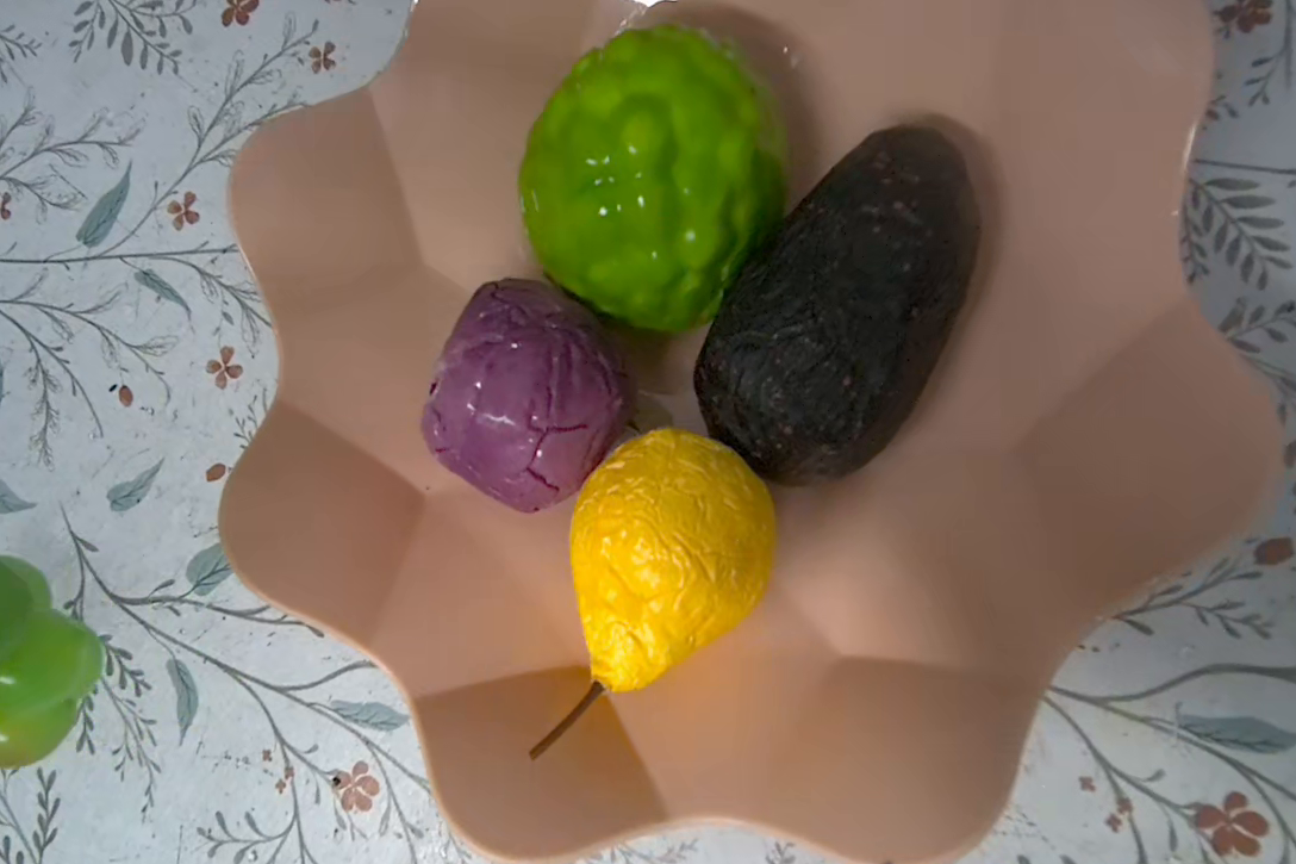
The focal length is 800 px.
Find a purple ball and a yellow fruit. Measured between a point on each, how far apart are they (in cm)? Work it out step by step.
Purple ball: pixel (527, 397), depth ≈ 19.5 cm
Yellow fruit: pixel (677, 516), depth ≈ 18.6 cm
Offset in the image plane ≈ 4.4 cm
Depth offset = 19.5 - 18.6 = 0.9 cm
Distance = sqrt(offset in the image plane^2 + depth offset^2) = sqrt(4.4^2 + 0.9^2) = 4.5 cm
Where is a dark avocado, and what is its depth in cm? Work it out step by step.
Location: (836, 317)
Opposite edges: (767, 249), (937, 359)
Span in the image = sqrt((937 - 767)^2 + (359 - 249)^2) = 202 px
Real span ≈ 4.8 cm
Depth = focal length * real span / span in the image = 800 * 4.8 / 202 = 19.0 cm
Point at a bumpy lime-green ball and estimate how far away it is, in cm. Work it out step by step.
Location: (653, 159)
Opposite edges: (549, 101), (758, 246)
Span in the image = sqrt((758 - 549)^2 + (246 - 101)^2) = 254 px
Real span ≈ 6.0 cm
Depth = focal length * real span / span in the image = 800 * 6.0 / 254 = 18.9 cm
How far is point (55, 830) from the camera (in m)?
0.281
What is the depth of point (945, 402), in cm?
21.6
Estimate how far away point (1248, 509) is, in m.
0.159
